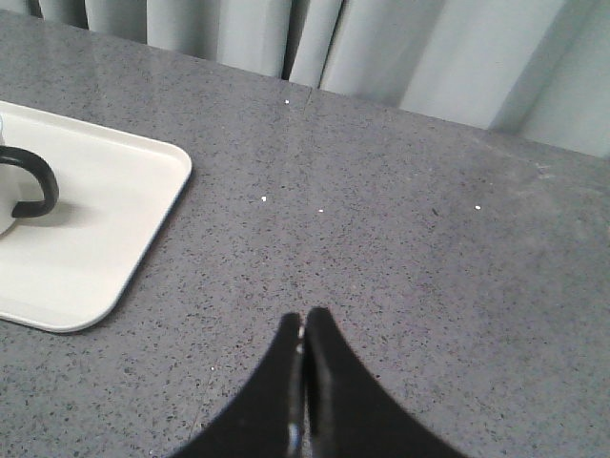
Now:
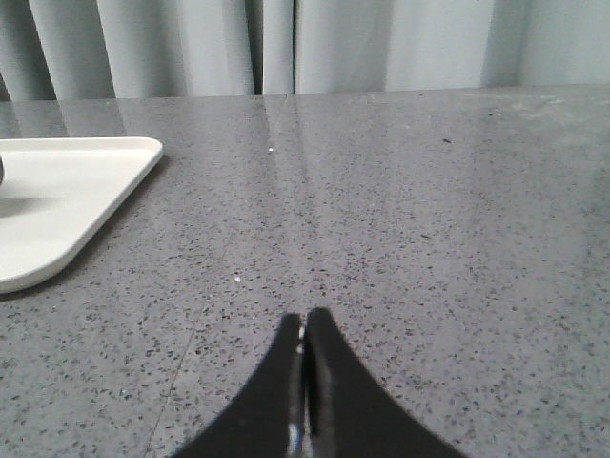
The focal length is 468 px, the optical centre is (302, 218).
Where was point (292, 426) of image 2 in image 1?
on the gripper
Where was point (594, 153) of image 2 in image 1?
[545, 264]
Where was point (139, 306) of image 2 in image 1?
[164, 368]
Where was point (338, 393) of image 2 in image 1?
on the gripper
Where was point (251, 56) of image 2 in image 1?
[287, 39]
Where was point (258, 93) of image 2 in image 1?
[286, 77]
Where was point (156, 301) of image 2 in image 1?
[177, 365]
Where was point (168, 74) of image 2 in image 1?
[202, 29]
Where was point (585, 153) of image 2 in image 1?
[539, 262]
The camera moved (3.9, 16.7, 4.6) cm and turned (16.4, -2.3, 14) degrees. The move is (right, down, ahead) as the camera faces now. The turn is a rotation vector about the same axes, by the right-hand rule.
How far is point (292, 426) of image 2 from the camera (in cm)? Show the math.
Match in image 1: it moves with the camera, so can't triangulate
Depth by eye ≈ 6.8 cm
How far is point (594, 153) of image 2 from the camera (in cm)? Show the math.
Match in image 1: (545, 264)
Lens distortion: small
Without the rotation = (545, 264) rotated by (-16.4, 2.3, -14) degrees = (605, 339)
Parallax in y = 339 - 153 = 186 px
Pixels from centre = 339 - 218 = 121 px
Depth = (focal length × move down - pixels from centre × move ahead) / parallax = (468 × 16.7 - 121 × 4.6) / 186 = (7815.6 - 556.6) / 186 = 7259 / 186 = 39.0 cm
